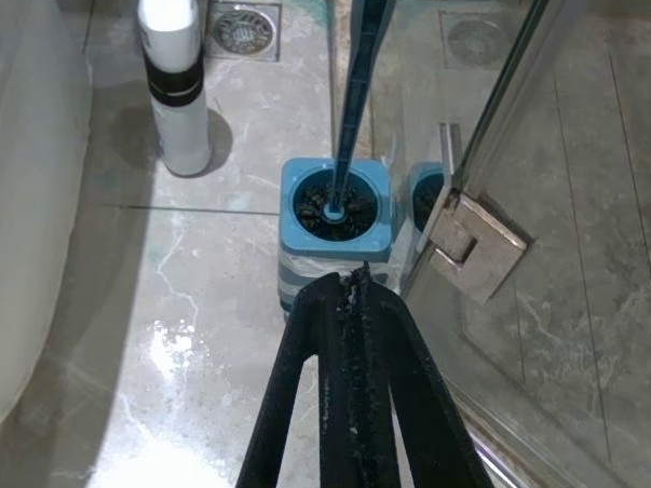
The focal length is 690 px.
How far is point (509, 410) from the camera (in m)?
0.63
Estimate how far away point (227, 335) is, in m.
0.77
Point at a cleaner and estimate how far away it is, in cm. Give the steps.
Pixel: (167, 11)
Opposite edges: (146, 63), (200, 57)
Size in the image = sqrt((200 - 146)**2 + (63 - 57)**2) = 54 px
Physical size ~ 5.4 cm
Depth = focal length * physical size / size in the image = 690 * 5.4 / 54 = 69.0 cm
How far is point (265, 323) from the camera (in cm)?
77.2
